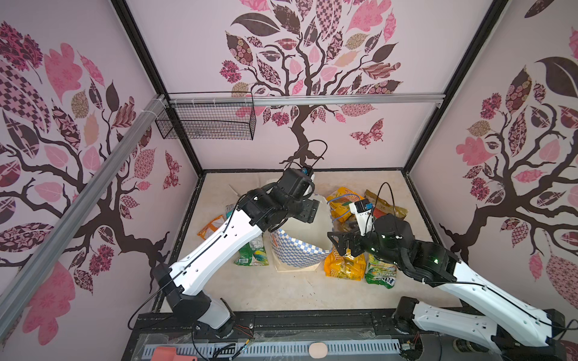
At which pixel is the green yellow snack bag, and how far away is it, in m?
(376, 271), 0.853 m
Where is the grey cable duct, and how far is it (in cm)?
(148, 351), 72.1 cm
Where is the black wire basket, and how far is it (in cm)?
(197, 121), 124.2 cm
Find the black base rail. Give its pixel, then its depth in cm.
(156, 328), 77.2 cm
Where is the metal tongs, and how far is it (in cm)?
(234, 191), 112.3 cm
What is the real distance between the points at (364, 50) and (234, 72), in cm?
50.3
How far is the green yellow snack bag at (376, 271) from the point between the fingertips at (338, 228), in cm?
32.7
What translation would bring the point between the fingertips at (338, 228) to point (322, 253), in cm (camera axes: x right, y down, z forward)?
-4.7, 8.1, 1.9
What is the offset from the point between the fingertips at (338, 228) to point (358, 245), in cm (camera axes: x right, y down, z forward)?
3.3, 2.7, -9.3
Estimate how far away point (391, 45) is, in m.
0.805
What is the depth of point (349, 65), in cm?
85.3
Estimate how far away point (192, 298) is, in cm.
41.0
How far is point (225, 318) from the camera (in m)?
0.631
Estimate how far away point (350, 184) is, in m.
1.187
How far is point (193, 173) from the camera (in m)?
1.231
